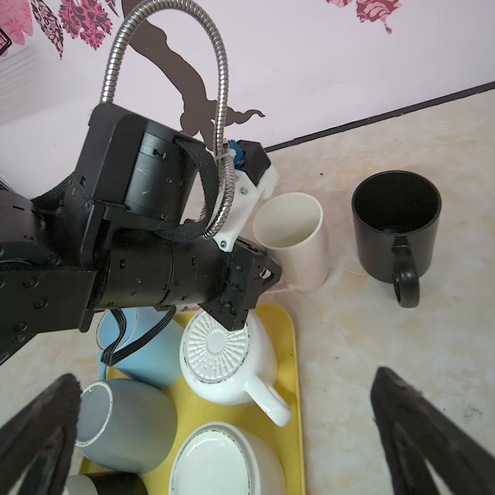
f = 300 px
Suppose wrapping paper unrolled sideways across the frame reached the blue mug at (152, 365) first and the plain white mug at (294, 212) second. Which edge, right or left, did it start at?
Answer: left
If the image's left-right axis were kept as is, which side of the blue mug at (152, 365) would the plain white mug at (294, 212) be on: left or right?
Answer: right
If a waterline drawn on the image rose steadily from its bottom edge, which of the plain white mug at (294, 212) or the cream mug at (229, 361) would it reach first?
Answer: the cream mug
